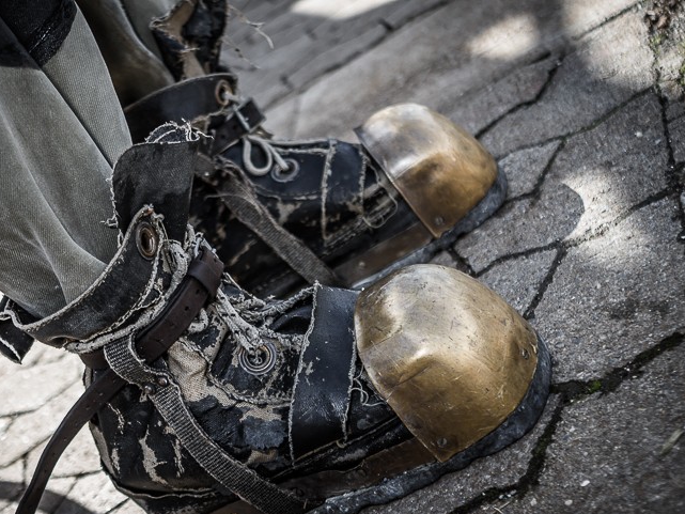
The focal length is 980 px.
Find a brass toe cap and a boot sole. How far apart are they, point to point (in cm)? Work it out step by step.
Brass toe cap: at (445, 355), depth ~ 68.9 cm
Boot sole: at (385, 487), depth ~ 74.9 cm
Difference in the image plane ~ 11.1 cm
Depth difference = 74.9 - 68.9 = 6.0 cm
Straight-line distance = sqrt(difference in the image plane**2 + depth difference**2) = sqrt(11.1**2 + 6.0**2) = 12.6 cm
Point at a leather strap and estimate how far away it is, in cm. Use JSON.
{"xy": [112, 384], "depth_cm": 73.2}
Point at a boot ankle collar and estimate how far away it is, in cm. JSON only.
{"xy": [112, 311], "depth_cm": 69.4}
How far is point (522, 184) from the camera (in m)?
0.96
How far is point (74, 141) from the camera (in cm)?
69.6
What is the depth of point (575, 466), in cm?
68.5
